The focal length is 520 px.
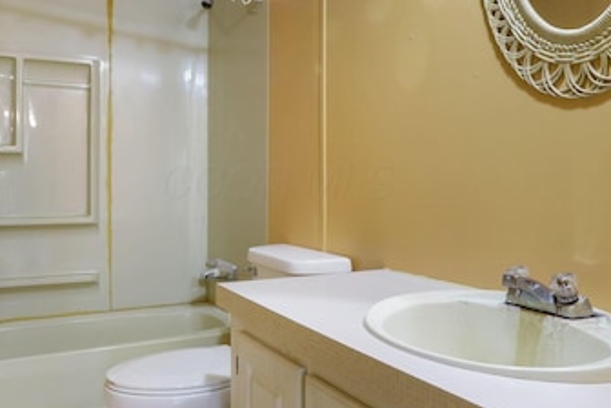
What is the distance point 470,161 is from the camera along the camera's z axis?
4.33ft

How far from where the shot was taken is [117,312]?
2705 millimetres

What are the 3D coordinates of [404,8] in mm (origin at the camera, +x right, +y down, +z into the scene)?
(281, -564, 1497)

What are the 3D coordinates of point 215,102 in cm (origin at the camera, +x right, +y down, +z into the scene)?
(-50, -55, 280)

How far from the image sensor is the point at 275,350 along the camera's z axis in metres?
1.13

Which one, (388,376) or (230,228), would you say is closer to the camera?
(388,376)

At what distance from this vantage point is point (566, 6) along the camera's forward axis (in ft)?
3.63

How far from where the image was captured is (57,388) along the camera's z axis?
2091 millimetres

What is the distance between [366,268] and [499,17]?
815mm

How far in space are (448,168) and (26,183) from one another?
6.75 ft

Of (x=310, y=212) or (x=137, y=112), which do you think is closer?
(x=310, y=212)

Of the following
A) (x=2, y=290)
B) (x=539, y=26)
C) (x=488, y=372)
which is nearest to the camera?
(x=488, y=372)

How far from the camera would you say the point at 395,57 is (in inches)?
60.5

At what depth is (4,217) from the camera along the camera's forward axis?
244 centimetres

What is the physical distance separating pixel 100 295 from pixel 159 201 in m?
0.57

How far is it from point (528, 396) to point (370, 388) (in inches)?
9.5

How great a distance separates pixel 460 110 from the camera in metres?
1.34

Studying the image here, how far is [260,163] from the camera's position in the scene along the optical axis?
2.32 m

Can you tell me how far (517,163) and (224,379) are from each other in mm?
1112

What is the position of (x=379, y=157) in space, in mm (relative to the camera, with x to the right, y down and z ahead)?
(220, -144, 1605)

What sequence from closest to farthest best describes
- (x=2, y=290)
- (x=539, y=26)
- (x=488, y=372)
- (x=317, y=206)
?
(x=488, y=372) → (x=539, y=26) → (x=317, y=206) → (x=2, y=290)

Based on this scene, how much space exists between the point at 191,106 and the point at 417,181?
177 centimetres

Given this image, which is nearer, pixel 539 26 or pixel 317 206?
pixel 539 26
